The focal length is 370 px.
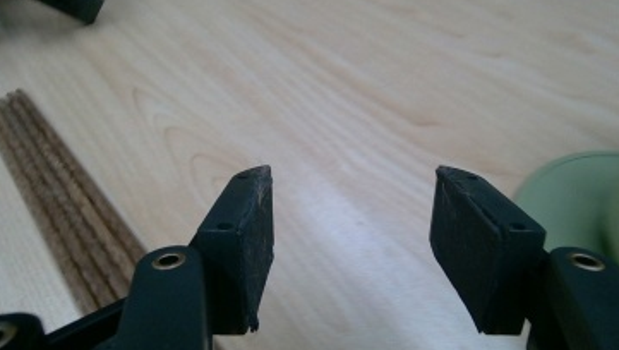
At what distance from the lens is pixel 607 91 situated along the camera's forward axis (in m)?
0.25

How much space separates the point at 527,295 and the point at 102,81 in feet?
0.90

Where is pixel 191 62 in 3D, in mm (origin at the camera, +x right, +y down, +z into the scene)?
(-84, -80, 270)

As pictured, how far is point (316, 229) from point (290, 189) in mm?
28

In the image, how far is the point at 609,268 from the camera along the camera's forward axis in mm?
65

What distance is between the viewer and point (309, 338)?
0.15m

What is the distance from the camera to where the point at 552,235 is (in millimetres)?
177

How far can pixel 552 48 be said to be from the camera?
285 millimetres

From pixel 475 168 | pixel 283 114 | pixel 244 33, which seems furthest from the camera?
pixel 244 33

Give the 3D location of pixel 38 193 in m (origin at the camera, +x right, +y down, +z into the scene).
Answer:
(-0.141, 0.009, 0.198)

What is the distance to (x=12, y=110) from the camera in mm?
238

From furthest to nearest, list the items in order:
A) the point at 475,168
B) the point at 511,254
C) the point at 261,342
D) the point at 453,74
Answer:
the point at 453,74 > the point at 475,168 > the point at 261,342 > the point at 511,254

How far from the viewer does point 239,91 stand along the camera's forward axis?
9.85 inches

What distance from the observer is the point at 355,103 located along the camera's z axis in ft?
0.80

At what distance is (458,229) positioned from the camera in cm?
9.0

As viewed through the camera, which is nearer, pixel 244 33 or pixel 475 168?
pixel 475 168

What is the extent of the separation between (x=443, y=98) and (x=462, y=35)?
85 millimetres

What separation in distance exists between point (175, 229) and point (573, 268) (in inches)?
6.53

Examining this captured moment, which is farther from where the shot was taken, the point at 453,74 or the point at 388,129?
the point at 453,74

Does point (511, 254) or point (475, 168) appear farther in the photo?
point (475, 168)

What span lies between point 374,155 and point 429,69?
0.314 feet

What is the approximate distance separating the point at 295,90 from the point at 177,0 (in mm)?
155

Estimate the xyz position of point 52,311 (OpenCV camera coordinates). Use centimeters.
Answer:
(-10.9, 5.8, 16.1)
